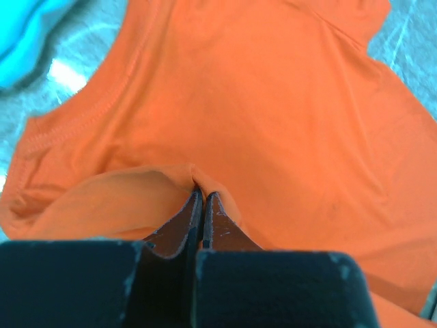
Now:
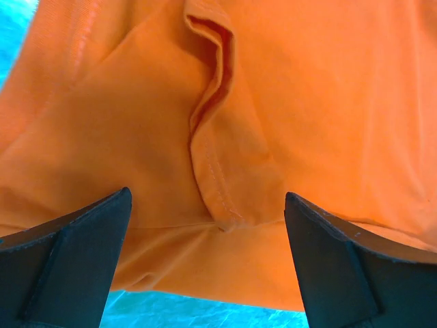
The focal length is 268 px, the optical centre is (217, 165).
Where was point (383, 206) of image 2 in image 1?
[347, 192]
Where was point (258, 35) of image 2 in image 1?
[235, 57]
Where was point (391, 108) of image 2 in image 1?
[337, 113]
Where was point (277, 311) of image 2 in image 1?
hidden
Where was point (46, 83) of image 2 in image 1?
[115, 73]
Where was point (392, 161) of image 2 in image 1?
[346, 155]
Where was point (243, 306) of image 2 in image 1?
hidden
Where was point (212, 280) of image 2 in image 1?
hidden
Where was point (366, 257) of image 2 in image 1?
on the gripper
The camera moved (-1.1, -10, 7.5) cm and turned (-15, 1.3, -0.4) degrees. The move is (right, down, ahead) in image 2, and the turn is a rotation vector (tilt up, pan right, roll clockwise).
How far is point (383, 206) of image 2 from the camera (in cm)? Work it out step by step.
Match in image 1: (347, 192)
Lens distortion: small
With the camera's turn undone = (347, 192) rotated by (15, -1.3, 0.4) degrees = (341, 122)
Disparity in y = 122 - 206 = -84 px
Pixels from centre = 122 - 165 = -43 px
Depth = (focal length * move down - pixels from centre * move ahead) / disparity = (268 * (-10) - (-43) * 7.5) / (-84) = (-2680 - (-322.5)) / (-84) = -2357.5 / (-84) = 28.1 cm
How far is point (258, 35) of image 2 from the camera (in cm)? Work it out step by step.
Match in image 1: (235, 57)
Lens distortion: small
With the camera's turn undone = (235, 57) rotated by (15, -1.3, 0.4) degrees = (232, -36)
Disparity in y = -36 - 35 = -71 px
Pixels from centre = -36 - 165 = -201 px
Depth = (focal length * move down - pixels from centre * move ahead) / disparity = (268 * (-10) - (-201) * 7.5) / (-71) = (-2680 - (-1507.5)) / (-71) = -1172.5 / (-71) = 16.5 cm
